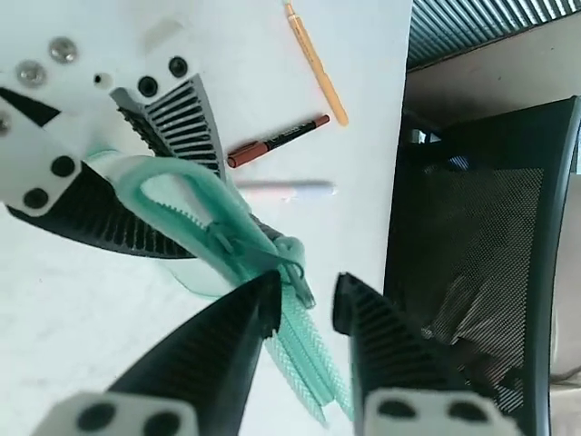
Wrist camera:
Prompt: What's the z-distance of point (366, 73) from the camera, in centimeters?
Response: 47.6 centimeters

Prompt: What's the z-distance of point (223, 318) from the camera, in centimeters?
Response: 10.9 centimeters

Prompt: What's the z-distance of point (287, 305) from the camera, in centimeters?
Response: 15.1 centimeters

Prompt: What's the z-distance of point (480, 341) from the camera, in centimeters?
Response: 61.1 centimeters

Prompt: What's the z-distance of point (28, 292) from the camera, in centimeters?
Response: 25.6 centimeters

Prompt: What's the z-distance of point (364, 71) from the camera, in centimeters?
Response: 47.3 centimeters

